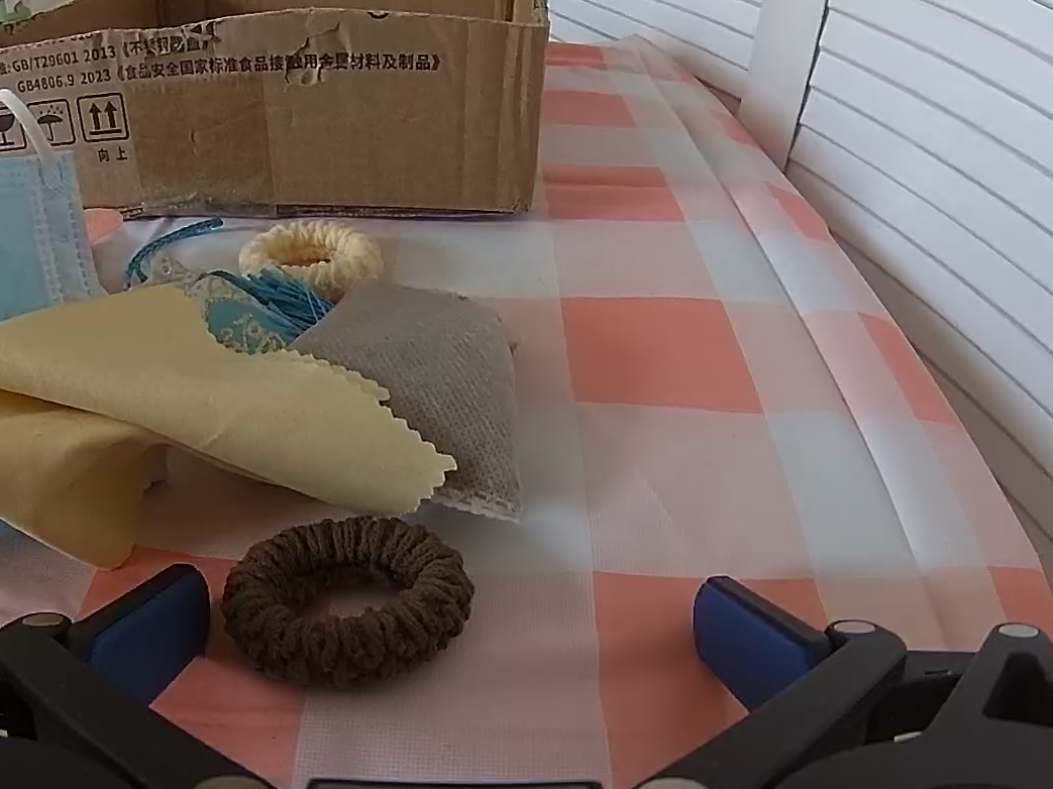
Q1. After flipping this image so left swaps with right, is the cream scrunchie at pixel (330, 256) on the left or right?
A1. right

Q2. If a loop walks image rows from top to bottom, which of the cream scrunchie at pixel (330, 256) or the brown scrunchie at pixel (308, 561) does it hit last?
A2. the brown scrunchie

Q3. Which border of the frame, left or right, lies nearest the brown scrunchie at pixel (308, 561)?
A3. left

